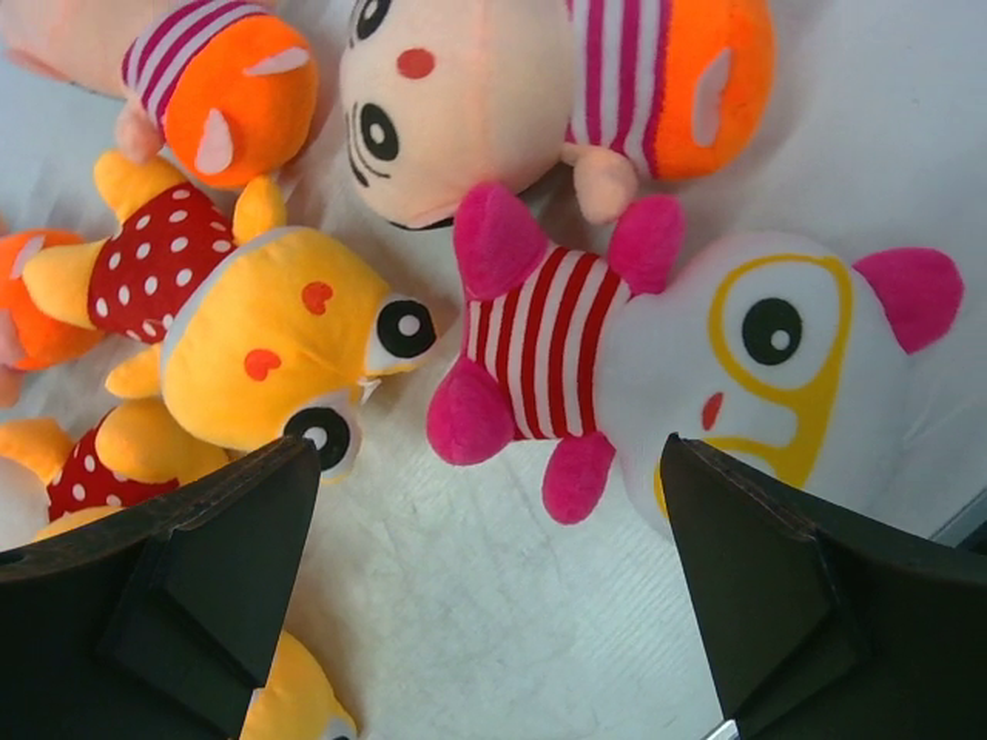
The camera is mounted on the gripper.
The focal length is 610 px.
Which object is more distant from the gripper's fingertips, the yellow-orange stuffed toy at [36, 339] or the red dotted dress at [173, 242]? the yellow-orange stuffed toy
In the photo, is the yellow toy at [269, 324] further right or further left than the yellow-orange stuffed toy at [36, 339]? right
